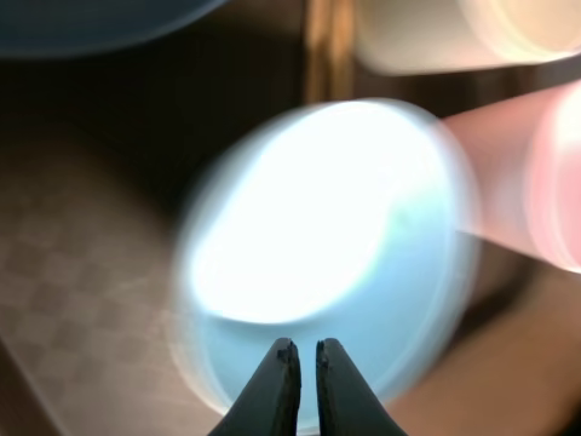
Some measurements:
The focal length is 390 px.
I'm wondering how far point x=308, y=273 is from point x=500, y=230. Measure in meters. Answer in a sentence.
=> The estimated distance from point x=308, y=273 to point x=500, y=230 is 0.083 meters.
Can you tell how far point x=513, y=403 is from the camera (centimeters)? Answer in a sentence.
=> The camera sees point x=513, y=403 at a depth of 27.0 centimeters.
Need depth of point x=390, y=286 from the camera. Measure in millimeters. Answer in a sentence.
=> The camera sees point x=390, y=286 at a depth of 183 millimeters.
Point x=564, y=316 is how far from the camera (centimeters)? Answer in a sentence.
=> Point x=564, y=316 appears at a camera distance of 27.7 centimeters.
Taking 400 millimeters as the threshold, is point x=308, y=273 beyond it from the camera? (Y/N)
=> N
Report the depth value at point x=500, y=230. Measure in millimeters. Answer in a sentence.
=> From the viewpoint of this photo, point x=500, y=230 is 155 millimeters away.
